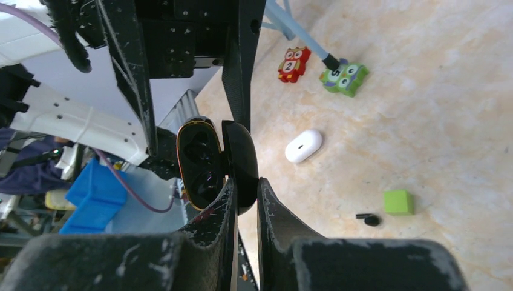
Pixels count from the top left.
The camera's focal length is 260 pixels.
Determine whether the small green cube at pixel (398, 199) is narrower than 2.8 inches. (Y/N)

Y

Figure out the length of the charging case at pixel (305, 145).

2.6 inches

What's the actual width across the charging case at pixel (305, 145)?

1.4 inches

Which is further into the scene, the small green cube at pixel (398, 199) or the charging case at pixel (305, 145)?

the charging case

